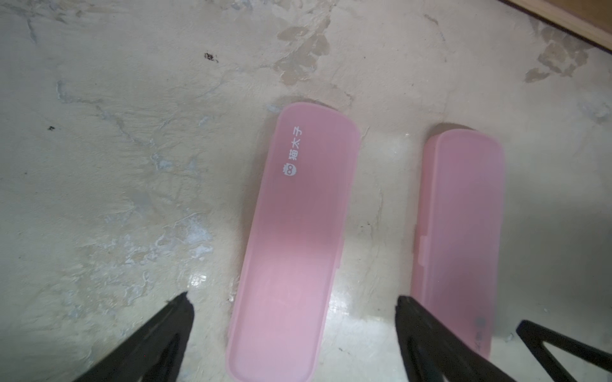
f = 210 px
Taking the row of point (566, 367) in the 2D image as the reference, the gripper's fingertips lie above it.
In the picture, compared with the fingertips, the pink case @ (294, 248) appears higher.
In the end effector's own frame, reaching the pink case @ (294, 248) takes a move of 3 mm to the left, 30 mm down and 69 mm forward.
